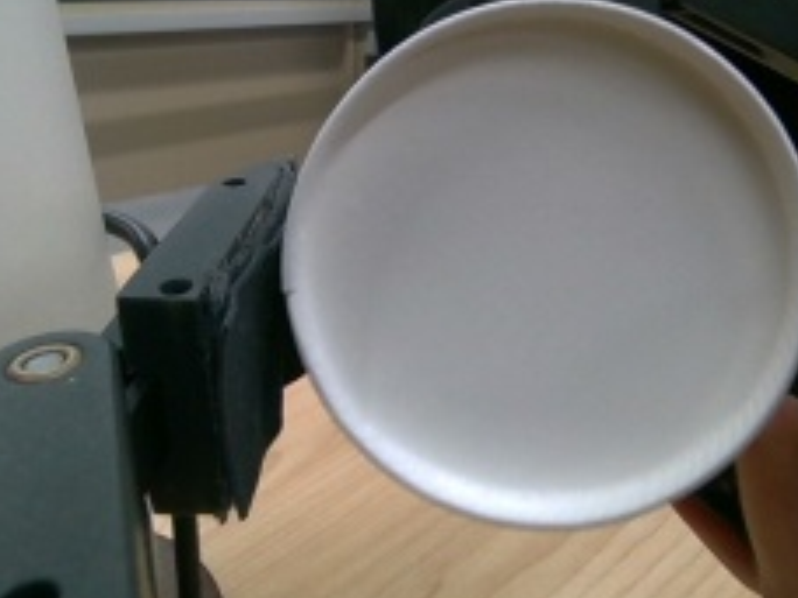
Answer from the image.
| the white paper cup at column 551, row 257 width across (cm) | 5.9 |
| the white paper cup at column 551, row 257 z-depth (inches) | 3.4 |
